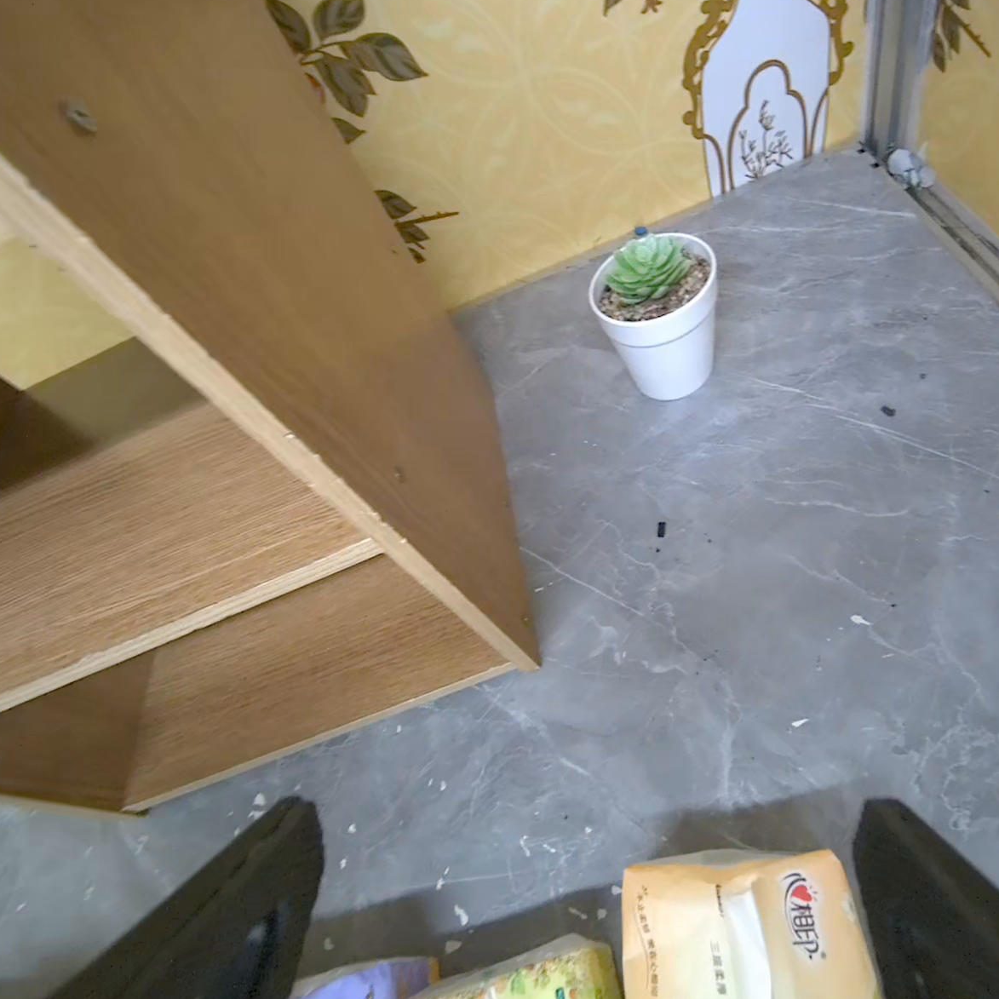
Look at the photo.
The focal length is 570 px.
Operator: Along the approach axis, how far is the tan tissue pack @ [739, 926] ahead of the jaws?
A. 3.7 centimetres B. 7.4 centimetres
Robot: B.
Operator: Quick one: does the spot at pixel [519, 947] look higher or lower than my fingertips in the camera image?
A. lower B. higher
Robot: A.
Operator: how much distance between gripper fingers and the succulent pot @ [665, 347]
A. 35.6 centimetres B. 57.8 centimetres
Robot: A.
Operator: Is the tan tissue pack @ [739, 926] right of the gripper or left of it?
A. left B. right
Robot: B.
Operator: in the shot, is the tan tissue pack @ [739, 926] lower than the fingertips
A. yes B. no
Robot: A.
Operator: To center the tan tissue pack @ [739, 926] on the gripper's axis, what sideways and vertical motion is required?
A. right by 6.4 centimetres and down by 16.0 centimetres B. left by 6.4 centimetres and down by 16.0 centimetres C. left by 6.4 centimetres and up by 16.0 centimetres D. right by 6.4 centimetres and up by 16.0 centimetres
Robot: A.
